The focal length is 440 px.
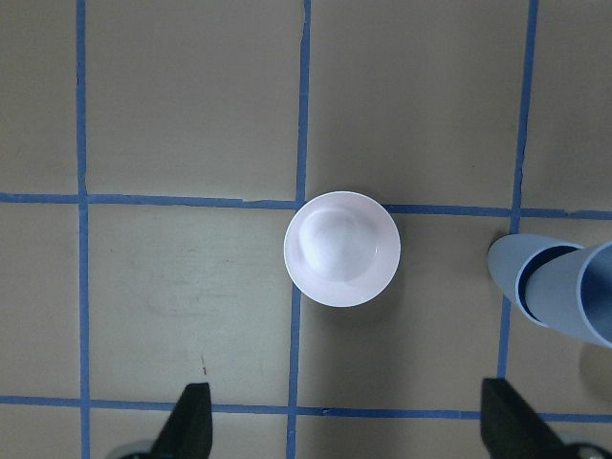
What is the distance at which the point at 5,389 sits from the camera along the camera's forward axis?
515 millimetres

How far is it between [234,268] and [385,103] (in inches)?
9.77

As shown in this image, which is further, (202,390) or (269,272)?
(269,272)

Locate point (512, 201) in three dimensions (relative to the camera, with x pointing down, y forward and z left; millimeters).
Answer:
(-31, 493, -225)

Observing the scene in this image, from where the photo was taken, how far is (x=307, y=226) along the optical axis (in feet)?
1.62

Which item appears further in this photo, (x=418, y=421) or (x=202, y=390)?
(x=418, y=421)

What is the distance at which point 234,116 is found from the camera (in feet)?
1.59

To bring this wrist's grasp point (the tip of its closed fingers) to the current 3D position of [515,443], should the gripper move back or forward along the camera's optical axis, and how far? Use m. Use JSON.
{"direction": "back", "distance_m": 0.039}

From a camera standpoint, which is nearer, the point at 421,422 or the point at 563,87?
the point at 563,87

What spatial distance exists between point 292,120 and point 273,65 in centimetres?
6.1

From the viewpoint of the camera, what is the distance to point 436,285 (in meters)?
0.50

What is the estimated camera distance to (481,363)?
1.679 feet

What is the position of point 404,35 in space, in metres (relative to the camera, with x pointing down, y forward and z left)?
(-0.208, 0.477, -0.102)

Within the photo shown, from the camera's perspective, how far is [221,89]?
48.3 cm

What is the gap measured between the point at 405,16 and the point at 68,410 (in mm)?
589

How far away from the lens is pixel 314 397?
516mm

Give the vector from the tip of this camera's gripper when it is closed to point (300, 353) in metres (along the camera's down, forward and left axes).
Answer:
(0.086, 0.350, 0.023)

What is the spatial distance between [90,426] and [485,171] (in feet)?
1.78

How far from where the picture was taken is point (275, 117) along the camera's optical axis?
48.6cm

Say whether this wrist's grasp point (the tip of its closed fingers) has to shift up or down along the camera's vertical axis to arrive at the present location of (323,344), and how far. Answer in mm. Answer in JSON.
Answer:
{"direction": "down", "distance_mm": 75}

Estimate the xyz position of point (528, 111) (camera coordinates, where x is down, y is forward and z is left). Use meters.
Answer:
(-0.129, 0.484, -0.239)

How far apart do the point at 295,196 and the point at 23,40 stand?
34.0 centimetres

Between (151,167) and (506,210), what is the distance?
15.67 inches

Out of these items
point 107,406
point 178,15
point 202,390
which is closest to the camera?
point 202,390

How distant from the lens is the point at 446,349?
510 millimetres

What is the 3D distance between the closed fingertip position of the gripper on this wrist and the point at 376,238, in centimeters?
33.7

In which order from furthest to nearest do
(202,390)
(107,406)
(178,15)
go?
(107,406) > (178,15) > (202,390)
